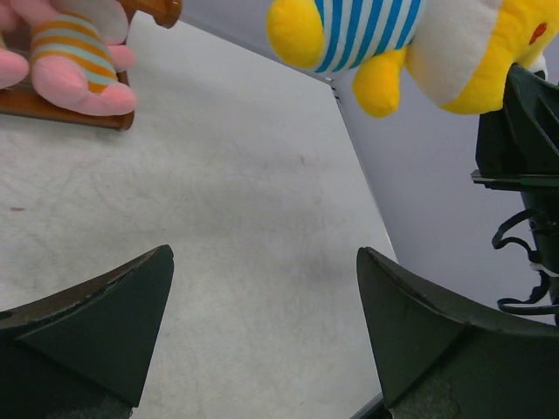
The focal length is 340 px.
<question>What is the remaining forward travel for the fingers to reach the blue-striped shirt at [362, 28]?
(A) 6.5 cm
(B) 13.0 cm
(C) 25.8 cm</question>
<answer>B</answer>
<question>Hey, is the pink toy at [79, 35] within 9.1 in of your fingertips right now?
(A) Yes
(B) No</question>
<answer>B</answer>
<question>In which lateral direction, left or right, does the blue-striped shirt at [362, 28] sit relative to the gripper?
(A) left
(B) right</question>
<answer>B</answer>
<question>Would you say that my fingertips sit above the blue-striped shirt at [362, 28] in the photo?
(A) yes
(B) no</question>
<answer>B</answer>
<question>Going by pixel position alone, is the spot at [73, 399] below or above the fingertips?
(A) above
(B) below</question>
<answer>B</answer>
